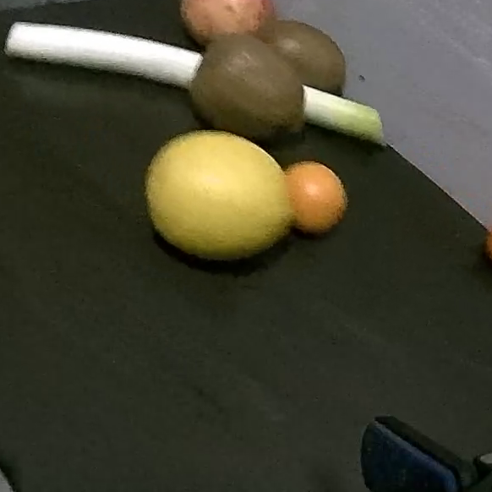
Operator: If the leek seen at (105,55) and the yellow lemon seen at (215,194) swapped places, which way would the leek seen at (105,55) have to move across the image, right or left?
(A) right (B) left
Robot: A
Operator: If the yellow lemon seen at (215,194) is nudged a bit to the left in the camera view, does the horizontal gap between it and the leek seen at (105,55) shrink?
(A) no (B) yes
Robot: B
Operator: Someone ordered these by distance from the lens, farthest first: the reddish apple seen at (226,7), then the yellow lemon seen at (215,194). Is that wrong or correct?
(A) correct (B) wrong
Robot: A
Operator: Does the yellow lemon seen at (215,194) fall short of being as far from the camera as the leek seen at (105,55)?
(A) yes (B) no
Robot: A
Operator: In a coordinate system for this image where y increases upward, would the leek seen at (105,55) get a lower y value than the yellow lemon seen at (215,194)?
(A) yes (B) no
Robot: B
